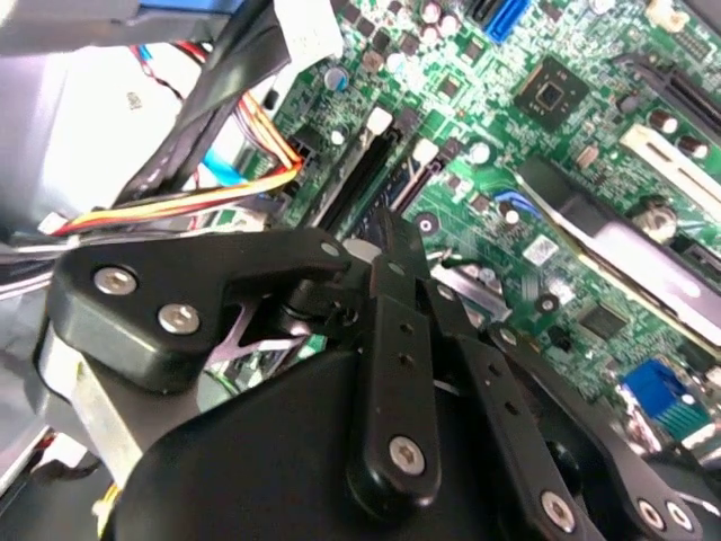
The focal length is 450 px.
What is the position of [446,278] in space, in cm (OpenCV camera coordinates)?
(4.1, 0.6, 20.9)

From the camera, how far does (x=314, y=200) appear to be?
0.636 feet

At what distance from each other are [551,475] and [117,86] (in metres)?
0.159

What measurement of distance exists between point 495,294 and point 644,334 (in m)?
0.084

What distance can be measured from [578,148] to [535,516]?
15.9cm

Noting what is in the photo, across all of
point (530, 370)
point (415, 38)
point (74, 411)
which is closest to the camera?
point (74, 411)

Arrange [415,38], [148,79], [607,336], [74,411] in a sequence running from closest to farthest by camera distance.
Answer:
[74,411]
[148,79]
[415,38]
[607,336]

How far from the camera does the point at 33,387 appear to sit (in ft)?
0.279

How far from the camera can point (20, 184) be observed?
22.1 cm

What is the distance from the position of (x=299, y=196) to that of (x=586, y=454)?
0.143 metres

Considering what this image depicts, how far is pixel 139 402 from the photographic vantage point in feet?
0.232

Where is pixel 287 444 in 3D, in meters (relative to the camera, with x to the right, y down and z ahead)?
(-0.011, 0.026, 0.066)

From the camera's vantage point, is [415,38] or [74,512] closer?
[415,38]

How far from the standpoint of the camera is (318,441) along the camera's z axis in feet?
0.227

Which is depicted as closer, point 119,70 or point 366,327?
point 366,327

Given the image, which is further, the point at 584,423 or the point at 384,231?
the point at 384,231

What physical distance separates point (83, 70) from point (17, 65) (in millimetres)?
30

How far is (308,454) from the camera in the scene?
66mm

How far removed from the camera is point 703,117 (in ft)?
0.545

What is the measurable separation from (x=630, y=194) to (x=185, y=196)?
0.180 metres

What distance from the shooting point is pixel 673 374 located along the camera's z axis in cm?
23.2

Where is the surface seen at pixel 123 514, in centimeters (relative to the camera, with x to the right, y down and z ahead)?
(-2.7, 2.9, 5.1)

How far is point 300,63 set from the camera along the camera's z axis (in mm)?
105
